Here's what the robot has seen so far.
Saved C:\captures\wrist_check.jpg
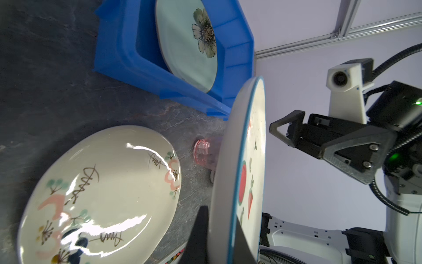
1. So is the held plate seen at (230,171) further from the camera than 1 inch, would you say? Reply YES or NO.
YES
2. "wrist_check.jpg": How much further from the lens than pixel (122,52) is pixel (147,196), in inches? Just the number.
4.7
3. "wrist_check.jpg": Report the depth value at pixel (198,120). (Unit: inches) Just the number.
14.9
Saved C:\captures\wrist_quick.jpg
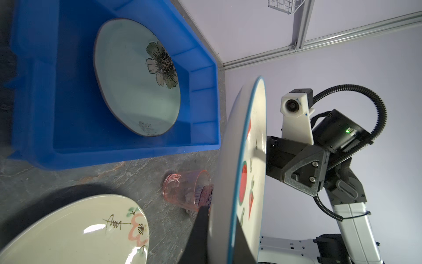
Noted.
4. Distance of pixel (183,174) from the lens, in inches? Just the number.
13.4
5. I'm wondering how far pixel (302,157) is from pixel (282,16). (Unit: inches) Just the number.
24.0
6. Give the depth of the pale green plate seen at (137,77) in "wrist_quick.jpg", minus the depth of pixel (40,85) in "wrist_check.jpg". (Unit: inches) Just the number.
4.8
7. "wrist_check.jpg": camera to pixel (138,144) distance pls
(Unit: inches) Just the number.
8.9
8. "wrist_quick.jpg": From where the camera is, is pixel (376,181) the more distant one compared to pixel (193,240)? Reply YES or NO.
YES
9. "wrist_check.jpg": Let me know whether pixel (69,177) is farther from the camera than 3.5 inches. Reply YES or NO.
YES
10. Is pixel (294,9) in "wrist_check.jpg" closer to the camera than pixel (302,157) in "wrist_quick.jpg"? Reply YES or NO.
NO
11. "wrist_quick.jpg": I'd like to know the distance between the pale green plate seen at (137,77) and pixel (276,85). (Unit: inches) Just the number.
27.4
